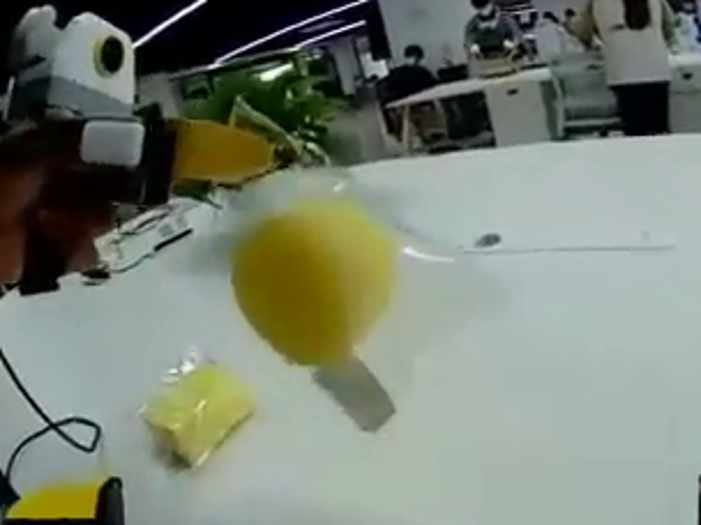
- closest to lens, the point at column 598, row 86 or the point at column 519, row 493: the point at column 519, row 493
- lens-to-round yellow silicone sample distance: 213 mm
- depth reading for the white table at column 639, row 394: 306 mm
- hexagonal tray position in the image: not in frame
